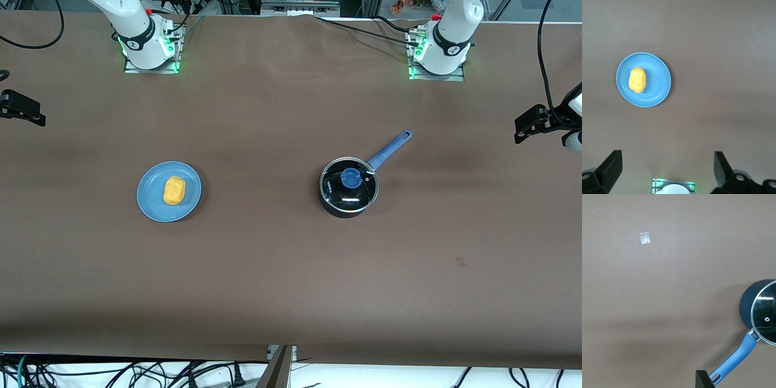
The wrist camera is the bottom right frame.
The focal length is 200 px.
> How far vertically does the pale square located at x=644, y=238 sit from the gripper's forward line, in the gripper's own frame in mm? Positive means up.
+195
> How far vertically does the pot located at x=748, y=308 sit from the gripper's forward line, in the gripper's own frame in mm? Count up as positive.
+9
> Could you tell me how far to the left or right the pot located at x=748, y=308 is from the fingers in mm? Positive means right.
+255
> Tell me the along-axis distance from the gripper's tips to the pale square located at x=644, y=238. In mm, please.
400
